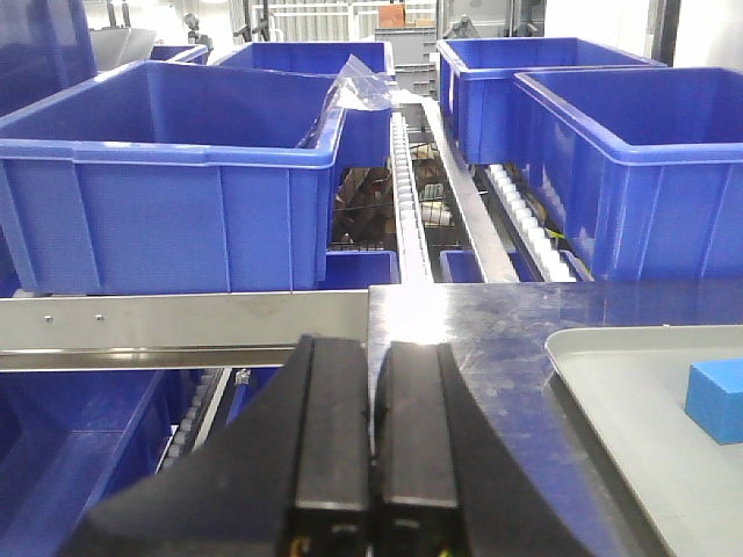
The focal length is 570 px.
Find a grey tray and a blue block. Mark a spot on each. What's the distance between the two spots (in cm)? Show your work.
Grey tray: at (625, 376), depth ≈ 40.6 cm
Blue block: at (715, 382), depth ≈ 33.3 cm
Offset in the image plane ≈ 2.2 cm
Depth offset = 40.6 − 33.3 = 7.3 cm
Distance = √(offset in the image plane² + depth offset²) = √(2.2² + 7.3²) = 7.6 cm
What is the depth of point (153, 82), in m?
0.948
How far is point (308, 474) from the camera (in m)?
0.077
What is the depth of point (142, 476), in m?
1.130
